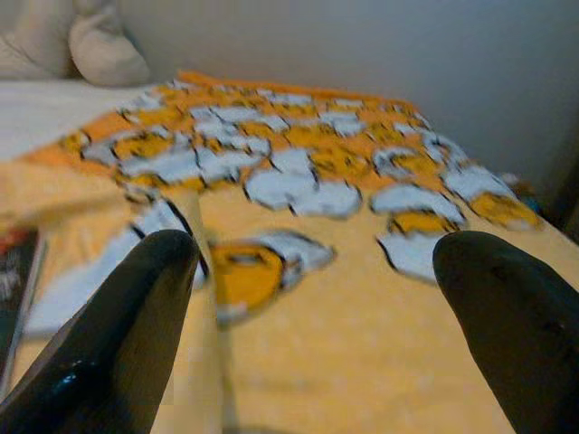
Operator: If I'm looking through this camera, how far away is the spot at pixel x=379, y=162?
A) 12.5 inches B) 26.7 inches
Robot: B
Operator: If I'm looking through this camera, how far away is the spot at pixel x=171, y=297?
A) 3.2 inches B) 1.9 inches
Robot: A
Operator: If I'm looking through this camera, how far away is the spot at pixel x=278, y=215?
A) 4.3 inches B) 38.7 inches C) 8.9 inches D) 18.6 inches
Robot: D
